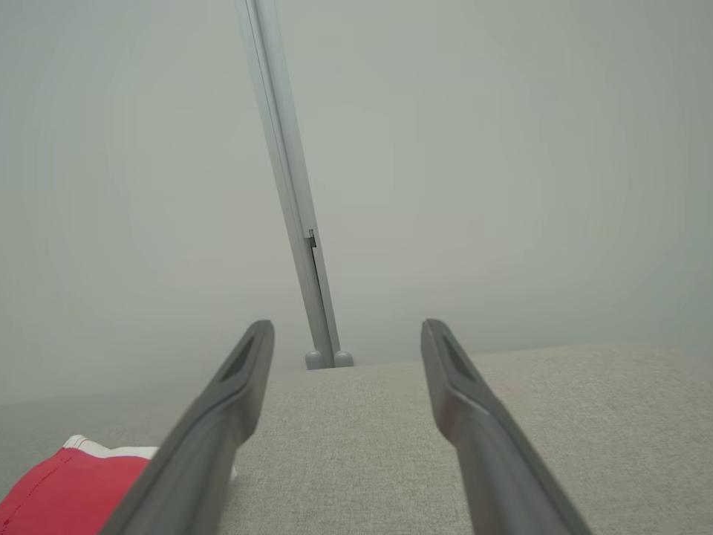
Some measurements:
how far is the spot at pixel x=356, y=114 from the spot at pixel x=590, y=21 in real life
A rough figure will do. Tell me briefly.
362 mm
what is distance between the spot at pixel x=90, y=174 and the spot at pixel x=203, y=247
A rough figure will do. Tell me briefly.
I'd say 266 mm.
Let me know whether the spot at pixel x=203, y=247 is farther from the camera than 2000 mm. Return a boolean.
false
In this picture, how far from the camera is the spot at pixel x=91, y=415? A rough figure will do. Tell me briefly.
I'd estimate 433 mm.
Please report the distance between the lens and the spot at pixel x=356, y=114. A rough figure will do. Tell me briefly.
Roughly 634 mm.
